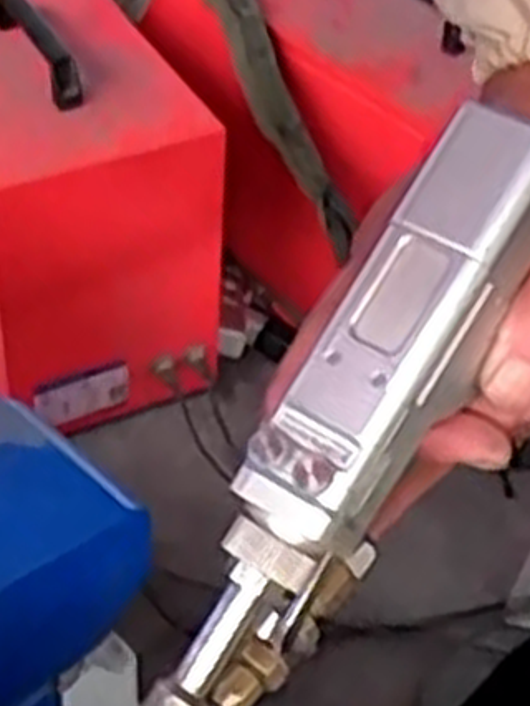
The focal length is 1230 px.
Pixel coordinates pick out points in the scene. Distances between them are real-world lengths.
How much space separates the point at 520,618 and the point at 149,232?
541 millimetres

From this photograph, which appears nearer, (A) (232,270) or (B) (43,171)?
(B) (43,171)

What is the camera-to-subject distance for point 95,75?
4.130ft

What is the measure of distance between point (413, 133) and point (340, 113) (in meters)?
0.08

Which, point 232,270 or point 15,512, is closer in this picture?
point 15,512

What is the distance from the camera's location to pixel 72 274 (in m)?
1.25

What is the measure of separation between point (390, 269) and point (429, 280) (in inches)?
0.51

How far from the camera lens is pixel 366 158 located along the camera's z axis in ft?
4.17

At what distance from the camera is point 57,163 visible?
1.20m

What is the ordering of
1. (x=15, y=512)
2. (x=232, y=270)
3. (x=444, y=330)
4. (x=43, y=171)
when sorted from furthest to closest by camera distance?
(x=232, y=270) → (x=43, y=171) → (x=15, y=512) → (x=444, y=330)

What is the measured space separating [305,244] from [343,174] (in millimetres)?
310

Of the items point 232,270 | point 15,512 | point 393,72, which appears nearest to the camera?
point 15,512

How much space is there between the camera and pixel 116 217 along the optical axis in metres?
1.24

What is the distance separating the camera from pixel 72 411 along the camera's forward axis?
4.370ft

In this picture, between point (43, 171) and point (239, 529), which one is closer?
point (239, 529)

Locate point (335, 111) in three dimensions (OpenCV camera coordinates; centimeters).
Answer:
(7.1, -24.9, 129.4)

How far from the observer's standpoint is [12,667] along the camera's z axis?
0.48 meters

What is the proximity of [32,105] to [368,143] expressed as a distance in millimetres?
346

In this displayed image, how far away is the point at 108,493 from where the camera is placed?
0.50 meters

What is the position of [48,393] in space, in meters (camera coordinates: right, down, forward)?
(-0.233, 0.044, 1.313)

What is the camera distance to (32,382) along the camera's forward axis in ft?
4.28

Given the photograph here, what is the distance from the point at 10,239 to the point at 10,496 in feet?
2.43

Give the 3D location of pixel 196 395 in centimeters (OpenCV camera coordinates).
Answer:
(-7.9, 4.8, 139.3)
